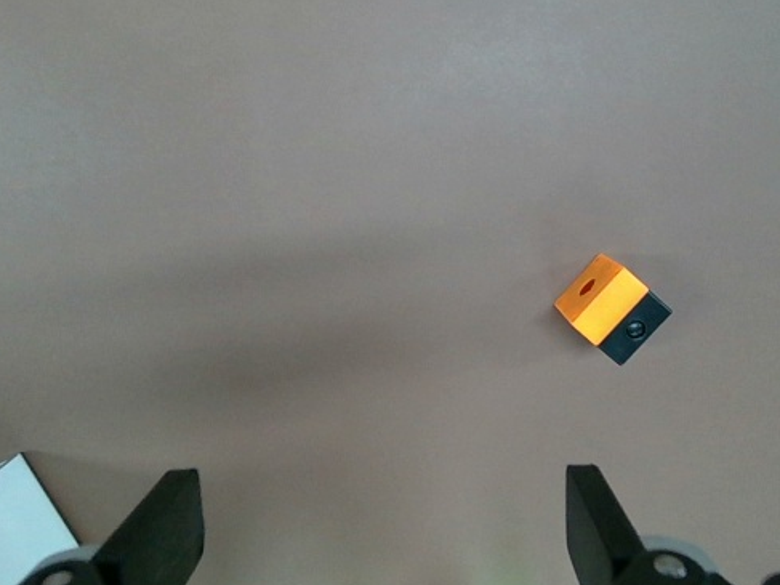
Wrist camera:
<question>Looking at this photo, what's the depth of the orange block @ (612, 310)?</question>
<answer>56.8 centimetres</answer>
<question>Compared with the jaws, is the orange block @ (612, 310) on the left or the right?</question>
<answer>right</answer>
